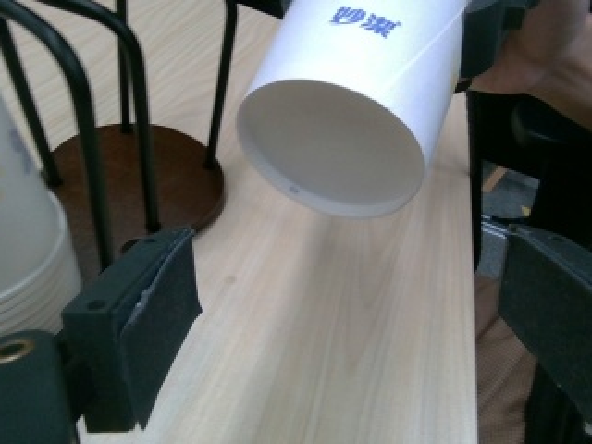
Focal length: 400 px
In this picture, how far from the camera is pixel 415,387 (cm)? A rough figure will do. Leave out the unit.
21
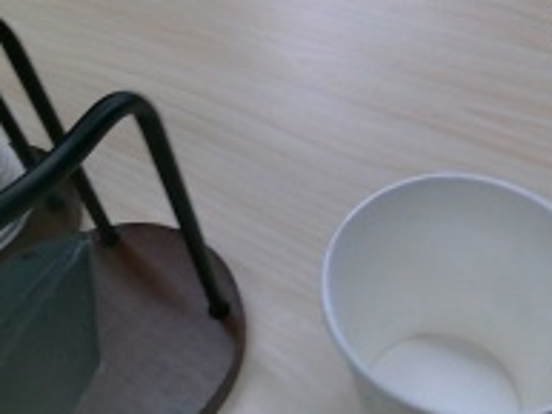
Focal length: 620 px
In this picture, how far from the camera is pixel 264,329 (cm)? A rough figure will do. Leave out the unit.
24
